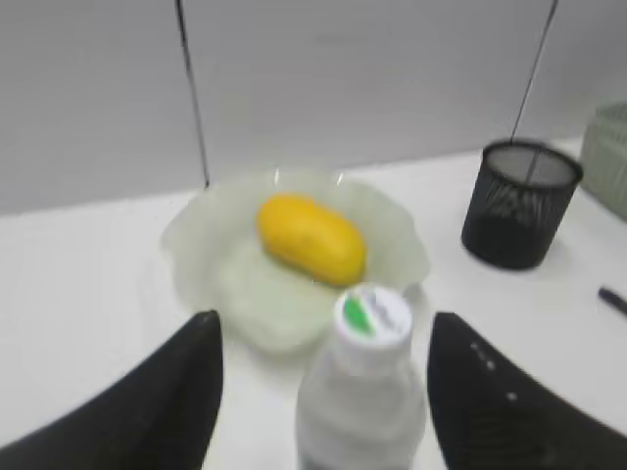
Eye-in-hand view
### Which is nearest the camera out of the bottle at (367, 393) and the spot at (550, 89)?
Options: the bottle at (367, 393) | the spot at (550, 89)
the bottle at (367, 393)

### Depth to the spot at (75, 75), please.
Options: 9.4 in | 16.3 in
16.3 in

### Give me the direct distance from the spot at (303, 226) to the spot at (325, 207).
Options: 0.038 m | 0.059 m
0.059 m

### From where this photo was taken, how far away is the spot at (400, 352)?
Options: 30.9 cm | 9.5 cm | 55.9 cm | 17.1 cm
17.1 cm

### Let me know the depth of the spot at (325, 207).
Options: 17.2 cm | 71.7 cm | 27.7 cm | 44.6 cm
44.6 cm

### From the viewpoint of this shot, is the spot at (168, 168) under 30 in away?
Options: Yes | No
Yes

